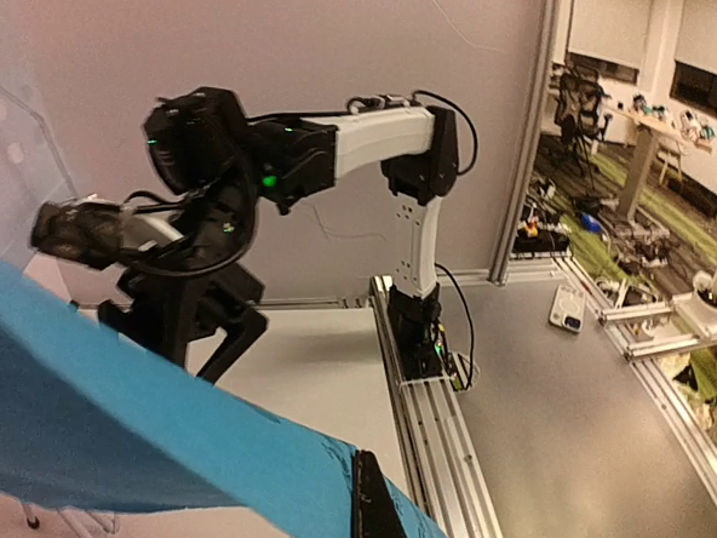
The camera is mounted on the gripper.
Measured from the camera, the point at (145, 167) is 0.701 metres away.
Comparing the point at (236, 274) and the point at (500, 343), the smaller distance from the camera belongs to the point at (236, 274).
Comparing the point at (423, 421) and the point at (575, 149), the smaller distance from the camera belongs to the point at (423, 421).
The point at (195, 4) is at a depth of 0.541 metres.
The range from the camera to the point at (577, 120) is 3.677 metres.
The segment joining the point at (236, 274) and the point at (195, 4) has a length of 0.560 metres.
